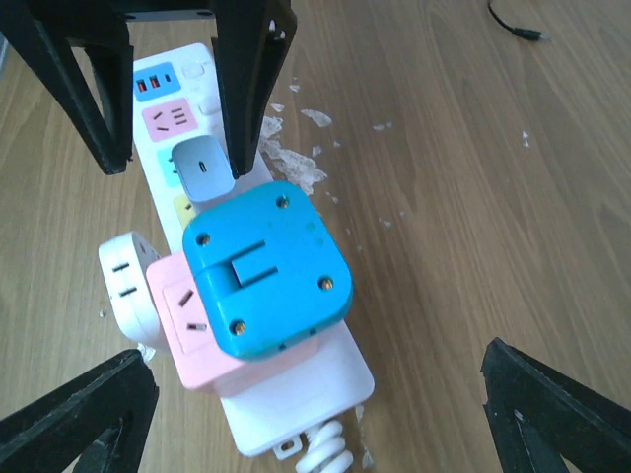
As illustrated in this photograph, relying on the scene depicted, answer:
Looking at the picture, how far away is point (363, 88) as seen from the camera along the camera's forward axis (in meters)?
0.34

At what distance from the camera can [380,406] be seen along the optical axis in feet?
0.75

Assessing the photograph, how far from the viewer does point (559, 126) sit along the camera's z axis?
1.076 feet

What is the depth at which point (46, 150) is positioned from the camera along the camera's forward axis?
304mm

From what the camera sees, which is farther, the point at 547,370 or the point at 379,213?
the point at 379,213

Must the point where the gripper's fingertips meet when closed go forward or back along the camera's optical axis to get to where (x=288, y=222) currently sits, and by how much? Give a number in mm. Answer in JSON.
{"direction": "forward", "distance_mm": 60}

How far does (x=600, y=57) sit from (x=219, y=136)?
0.37 meters

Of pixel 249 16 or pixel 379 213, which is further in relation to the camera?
pixel 379 213

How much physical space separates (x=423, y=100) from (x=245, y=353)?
11.22 inches

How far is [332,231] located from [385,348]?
0.09 metres

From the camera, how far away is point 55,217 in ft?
0.91

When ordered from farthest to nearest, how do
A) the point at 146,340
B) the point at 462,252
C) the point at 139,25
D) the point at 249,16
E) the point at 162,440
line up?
the point at 139,25
the point at 462,252
the point at 162,440
the point at 146,340
the point at 249,16

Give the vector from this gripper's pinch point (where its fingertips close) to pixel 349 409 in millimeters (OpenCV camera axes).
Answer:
(19, 68, 131)

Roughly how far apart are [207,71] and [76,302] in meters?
0.20

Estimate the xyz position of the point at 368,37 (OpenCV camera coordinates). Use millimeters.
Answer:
(50, -195, 372)

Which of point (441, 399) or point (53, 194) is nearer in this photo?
point (441, 399)

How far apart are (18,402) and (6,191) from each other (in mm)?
157

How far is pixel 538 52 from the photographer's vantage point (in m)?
0.37

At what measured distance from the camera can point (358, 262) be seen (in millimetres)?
268

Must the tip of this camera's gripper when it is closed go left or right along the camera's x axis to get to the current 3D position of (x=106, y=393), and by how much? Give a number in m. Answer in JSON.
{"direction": "left", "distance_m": 0.043}

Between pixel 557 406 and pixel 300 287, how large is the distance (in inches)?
3.61

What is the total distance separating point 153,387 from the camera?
0.10 meters

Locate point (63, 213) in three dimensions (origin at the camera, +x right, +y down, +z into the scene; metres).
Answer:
(-0.186, -0.018, 0.280)

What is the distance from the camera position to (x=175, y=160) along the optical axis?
0.700 feet

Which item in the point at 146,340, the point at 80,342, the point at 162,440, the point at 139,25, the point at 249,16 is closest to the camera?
the point at 249,16

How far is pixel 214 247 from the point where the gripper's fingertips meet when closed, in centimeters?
7.6

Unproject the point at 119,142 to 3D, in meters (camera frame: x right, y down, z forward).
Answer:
(-0.094, -0.045, 0.182)
